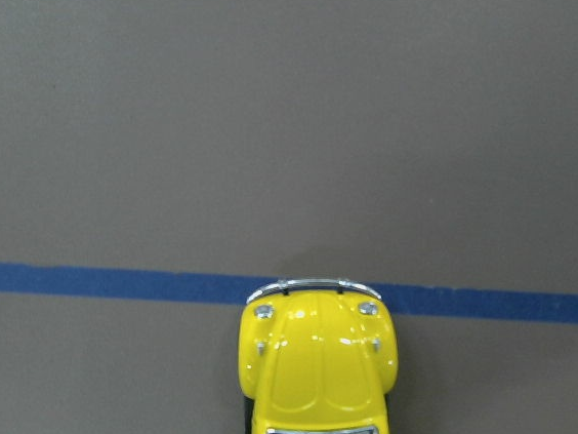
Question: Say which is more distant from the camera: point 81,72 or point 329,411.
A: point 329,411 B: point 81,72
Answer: B

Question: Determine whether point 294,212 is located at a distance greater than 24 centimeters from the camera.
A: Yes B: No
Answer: B

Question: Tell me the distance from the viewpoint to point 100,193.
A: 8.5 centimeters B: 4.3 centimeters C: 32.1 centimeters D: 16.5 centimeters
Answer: D

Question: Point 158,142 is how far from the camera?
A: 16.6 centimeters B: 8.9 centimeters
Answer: A

